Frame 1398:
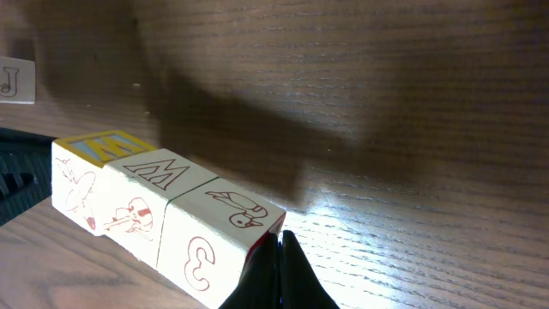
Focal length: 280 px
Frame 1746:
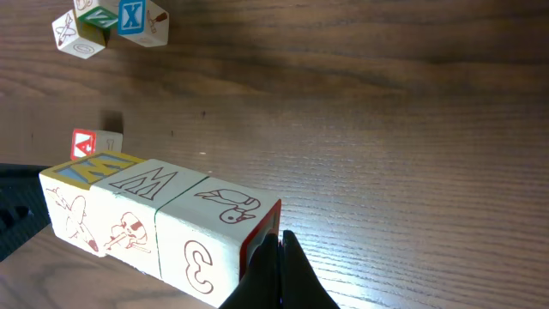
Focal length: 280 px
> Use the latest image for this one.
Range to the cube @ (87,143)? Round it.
Approximately 0.25 metres
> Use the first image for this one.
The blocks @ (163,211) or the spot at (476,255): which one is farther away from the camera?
The spot at (476,255)
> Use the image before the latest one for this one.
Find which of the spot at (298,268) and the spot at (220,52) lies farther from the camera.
The spot at (220,52)
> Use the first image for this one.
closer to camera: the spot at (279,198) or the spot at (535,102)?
The spot at (535,102)
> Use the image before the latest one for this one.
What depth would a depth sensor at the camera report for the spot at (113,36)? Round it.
Approximately 0.16 metres
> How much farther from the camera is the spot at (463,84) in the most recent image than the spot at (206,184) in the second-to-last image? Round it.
0.08 metres
